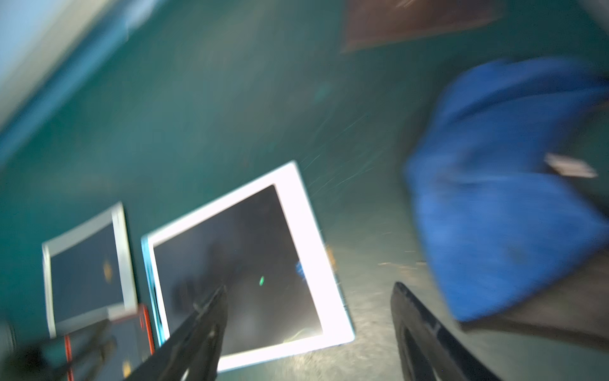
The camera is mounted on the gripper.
Does the TCP fall short of the white-framed tablet at pixel column 248, row 242 after 340mm along its heading? Answer yes or no. No
How far ahead of the fingertips is the blue cloth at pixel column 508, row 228, measured along the gripper's pointing direction? Tell me briefly. Looks like 70mm.
left or right of the gripper, the blue cloth? Tell me briefly. Right.
